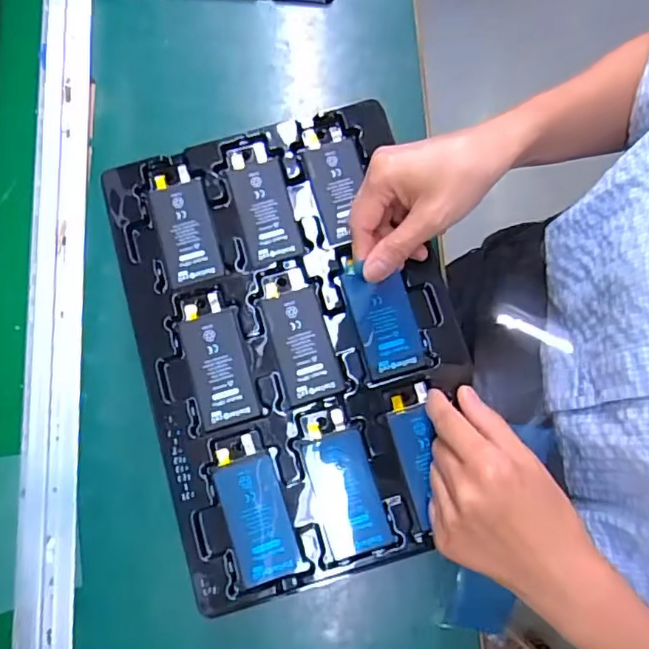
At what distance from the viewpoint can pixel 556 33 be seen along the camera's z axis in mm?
1488

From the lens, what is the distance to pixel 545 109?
375 mm

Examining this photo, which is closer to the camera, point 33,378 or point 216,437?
point 216,437

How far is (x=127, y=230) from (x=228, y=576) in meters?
0.260

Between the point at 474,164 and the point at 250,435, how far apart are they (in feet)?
0.782

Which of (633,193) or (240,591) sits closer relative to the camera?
(633,193)

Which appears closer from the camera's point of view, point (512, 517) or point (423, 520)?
point (512, 517)

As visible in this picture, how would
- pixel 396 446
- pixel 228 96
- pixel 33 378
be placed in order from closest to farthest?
pixel 396 446 < pixel 33 378 < pixel 228 96

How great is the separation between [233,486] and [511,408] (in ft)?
0.855

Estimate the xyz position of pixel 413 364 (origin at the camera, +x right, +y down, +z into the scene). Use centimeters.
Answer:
(6.5, 2.9, 41.5)

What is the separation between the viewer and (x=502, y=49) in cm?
148.3

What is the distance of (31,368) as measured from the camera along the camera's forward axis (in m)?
0.459

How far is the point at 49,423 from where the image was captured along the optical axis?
0.455 m

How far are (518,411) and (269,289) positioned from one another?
0.252m

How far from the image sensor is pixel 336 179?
0.445 metres

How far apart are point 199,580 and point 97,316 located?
0.220m

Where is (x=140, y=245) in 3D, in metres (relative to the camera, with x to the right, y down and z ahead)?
(-0.140, -0.060, 0.434)

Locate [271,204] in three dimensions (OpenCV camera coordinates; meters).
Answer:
(-0.041, -0.093, 0.442)

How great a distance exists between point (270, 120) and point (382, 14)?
0.150m

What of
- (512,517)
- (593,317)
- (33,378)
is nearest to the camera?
(512,517)

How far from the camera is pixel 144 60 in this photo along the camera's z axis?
1.696 feet

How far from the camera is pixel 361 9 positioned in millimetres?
524

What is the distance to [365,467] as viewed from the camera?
404mm
